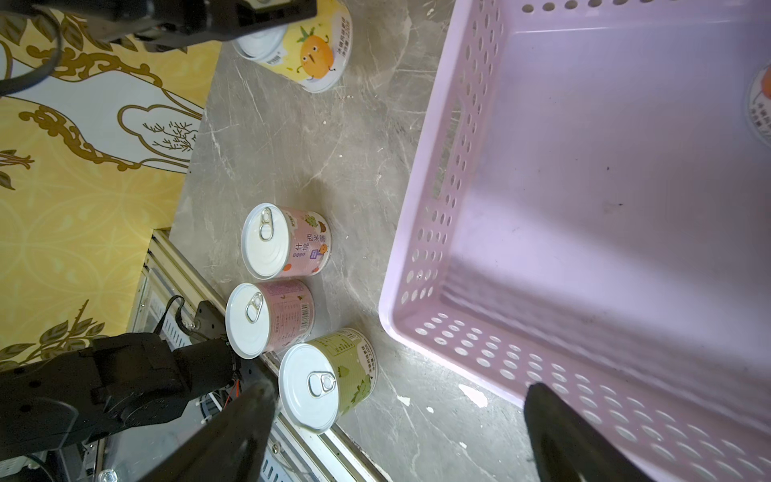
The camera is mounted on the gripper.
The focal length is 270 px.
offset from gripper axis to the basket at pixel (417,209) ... 0.016 m to the right, 0.024 m up
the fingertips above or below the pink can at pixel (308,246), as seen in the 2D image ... below
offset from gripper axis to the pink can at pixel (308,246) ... 0.091 m to the left, 0.045 m down
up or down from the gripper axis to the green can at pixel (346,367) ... down
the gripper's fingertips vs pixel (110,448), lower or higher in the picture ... higher
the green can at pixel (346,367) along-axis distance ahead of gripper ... 0.110 m
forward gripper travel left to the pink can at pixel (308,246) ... 0.193 m
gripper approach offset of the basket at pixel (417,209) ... 0.111 m
